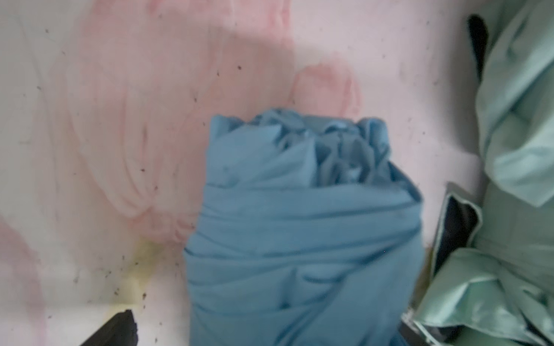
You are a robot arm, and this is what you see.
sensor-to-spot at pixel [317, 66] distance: 4.1 in
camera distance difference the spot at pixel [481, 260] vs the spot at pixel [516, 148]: 1.0 in
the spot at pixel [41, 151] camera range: 3.3 in
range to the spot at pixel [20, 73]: 3.1 in
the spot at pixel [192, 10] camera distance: 3.5 in
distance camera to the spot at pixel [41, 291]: 3.5 in
